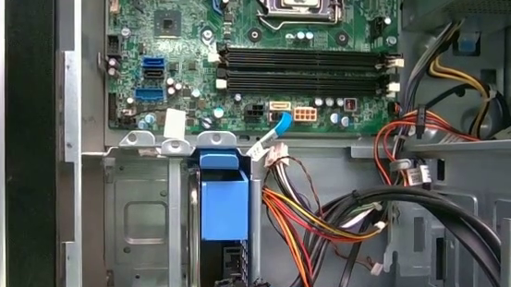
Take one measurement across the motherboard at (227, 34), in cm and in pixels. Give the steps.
True size ≈ 24.8 cm
Opposite edges: (107, 34), (397, 34)
Size in pixels = 397 - 107 = 290 px
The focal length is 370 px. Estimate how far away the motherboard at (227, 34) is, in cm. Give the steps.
Distance = focal length * true size / size in pixels = 370 * 24.8 / 290 = 31.6 cm
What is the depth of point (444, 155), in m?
0.260
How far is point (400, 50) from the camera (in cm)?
32.8
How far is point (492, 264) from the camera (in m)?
0.199
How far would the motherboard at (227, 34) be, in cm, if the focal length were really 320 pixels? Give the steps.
Distance = focal length * true size / size in pixels = 320 * 24.8 / 290 = 27.4 cm
